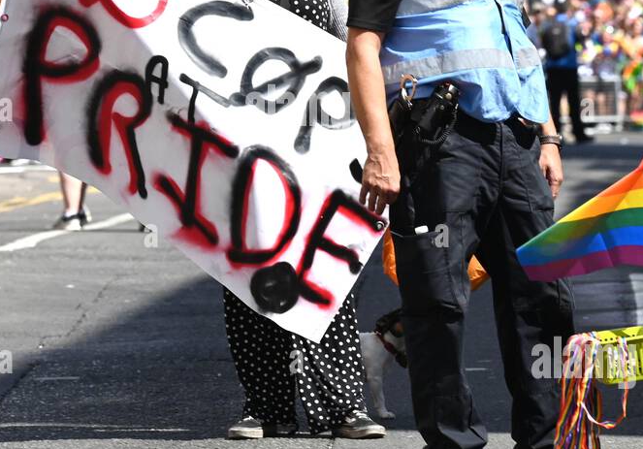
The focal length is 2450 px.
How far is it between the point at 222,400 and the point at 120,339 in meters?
1.91

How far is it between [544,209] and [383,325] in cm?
124

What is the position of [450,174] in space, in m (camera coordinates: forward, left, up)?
(6.83, -0.36, 0.14)

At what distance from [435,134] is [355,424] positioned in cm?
171

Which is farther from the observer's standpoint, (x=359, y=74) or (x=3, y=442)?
(x=3, y=442)

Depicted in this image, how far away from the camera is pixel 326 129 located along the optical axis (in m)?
8.21

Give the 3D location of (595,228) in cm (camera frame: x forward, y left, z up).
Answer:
(697, -78, -1)

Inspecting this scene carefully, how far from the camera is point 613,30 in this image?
3898 cm

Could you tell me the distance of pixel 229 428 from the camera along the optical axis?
27.6 ft

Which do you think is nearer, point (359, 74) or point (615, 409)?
point (359, 74)

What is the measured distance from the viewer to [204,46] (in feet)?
27.5

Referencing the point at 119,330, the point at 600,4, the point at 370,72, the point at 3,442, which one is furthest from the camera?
the point at 600,4

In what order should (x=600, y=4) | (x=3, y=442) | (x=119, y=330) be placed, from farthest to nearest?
(x=600, y=4)
(x=119, y=330)
(x=3, y=442)

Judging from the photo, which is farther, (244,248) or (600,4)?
(600,4)

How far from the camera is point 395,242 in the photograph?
6.93 meters

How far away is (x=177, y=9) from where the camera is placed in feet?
27.7

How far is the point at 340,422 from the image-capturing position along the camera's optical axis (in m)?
8.23

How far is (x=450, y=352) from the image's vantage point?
6.88 m

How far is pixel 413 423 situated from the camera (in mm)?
8534

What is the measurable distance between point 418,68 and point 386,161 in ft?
1.10

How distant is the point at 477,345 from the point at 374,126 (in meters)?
4.11

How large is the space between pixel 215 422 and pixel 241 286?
0.68 meters

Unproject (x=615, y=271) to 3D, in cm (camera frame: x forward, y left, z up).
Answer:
(1293, -155, -24)
